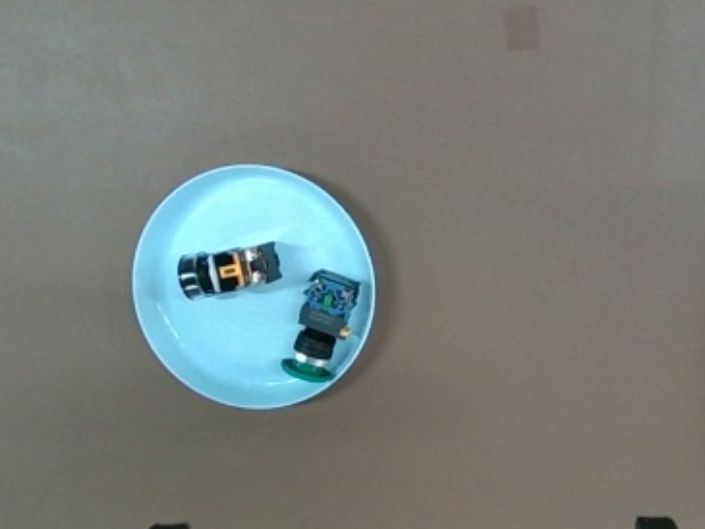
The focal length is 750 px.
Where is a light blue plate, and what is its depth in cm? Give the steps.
Pixel: (225, 344)
Opposite edges: (165, 199), (341, 375)
Size in the image = √((341 − 165)² + (375 − 199)²) = 249 px
Actual size ≈ 18.6 cm
Distance = focal length × actual size / size in the image = 750 × 18.6 / 249 = 56.0 cm
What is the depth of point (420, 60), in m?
0.546
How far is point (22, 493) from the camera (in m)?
0.609
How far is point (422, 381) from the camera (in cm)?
57.5
